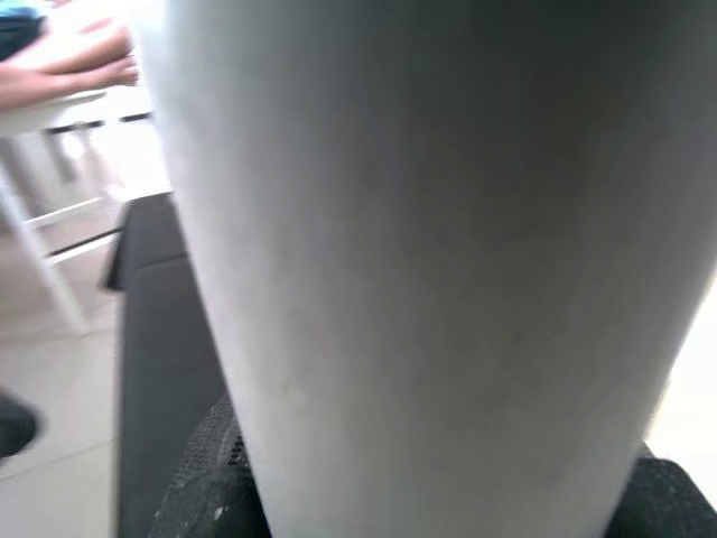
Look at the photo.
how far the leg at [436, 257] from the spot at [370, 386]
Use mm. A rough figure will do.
16 millimetres
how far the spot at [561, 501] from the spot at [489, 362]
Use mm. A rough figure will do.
28 millimetres
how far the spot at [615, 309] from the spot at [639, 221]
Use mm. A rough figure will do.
9 millimetres
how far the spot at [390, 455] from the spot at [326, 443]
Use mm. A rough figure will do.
7 millimetres
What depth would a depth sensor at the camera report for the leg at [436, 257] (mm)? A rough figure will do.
40 millimetres
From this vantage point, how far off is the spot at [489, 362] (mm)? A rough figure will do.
44 millimetres
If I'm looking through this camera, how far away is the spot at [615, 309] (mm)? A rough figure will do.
44 millimetres
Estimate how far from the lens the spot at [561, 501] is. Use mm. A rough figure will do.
58 millimetres
